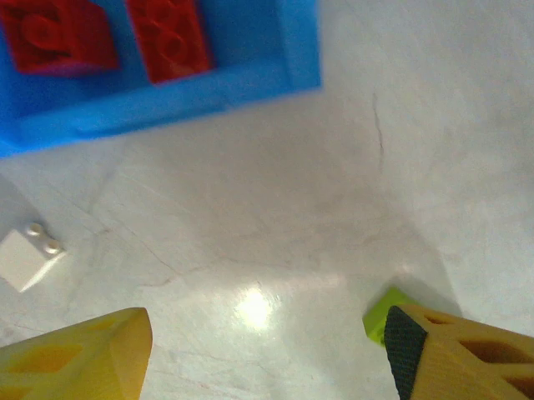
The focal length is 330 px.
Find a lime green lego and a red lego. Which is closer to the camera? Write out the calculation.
Lime green lego: at (394, 297), depth: about 20.6 cm
Red lego: at (169, 35), depth: about 16.1 cm
Depths: 16.1 < 20.6
Answer: red lego
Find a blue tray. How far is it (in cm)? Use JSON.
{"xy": [262, 41], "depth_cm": 17.6}
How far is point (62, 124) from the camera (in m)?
0.148
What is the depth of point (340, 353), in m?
0.228
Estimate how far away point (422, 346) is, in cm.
7.4
